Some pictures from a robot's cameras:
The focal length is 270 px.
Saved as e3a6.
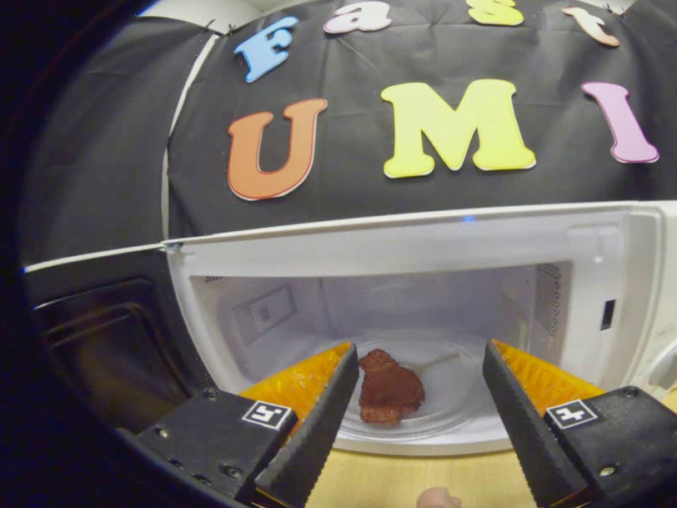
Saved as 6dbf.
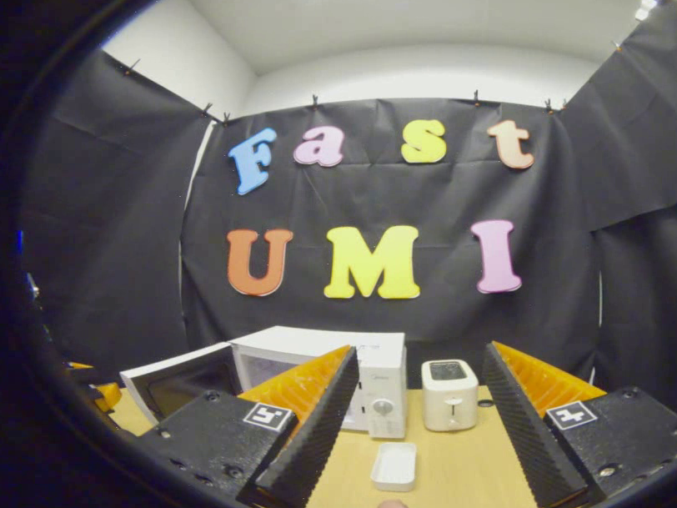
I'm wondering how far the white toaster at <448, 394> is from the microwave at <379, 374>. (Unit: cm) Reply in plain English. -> Somewhere around 17.9 centimetres.
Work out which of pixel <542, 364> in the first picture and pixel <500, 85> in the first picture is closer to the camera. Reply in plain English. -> It looks like pixel <542, 364> in the first picture is nearer.
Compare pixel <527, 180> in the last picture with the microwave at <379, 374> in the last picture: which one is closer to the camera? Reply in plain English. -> It looks like the microwave at <379, 374> in the last picture is nearer.
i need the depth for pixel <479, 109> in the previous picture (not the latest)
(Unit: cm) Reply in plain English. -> Approximately 46.8 centimetres.
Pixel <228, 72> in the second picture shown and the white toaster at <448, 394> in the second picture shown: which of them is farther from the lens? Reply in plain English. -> The more distant is pixel <228, 72> in the second picture shown.
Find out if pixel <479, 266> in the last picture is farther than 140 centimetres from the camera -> No
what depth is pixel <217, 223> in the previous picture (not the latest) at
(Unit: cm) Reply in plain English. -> 63.6 centimetres.
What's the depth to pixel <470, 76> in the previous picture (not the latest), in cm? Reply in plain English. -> It's roughly 46.7 centimetres from the lens.
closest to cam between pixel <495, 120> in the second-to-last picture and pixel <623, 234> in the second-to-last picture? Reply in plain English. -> Pixel <623, 234> in the second-to-last picture, it seems.
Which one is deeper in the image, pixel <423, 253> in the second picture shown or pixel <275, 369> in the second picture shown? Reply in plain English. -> It's pixel <423, 253> in the second picture shown.
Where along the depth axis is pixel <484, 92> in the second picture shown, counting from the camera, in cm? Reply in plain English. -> Its depth is about 95.9 centimetres.
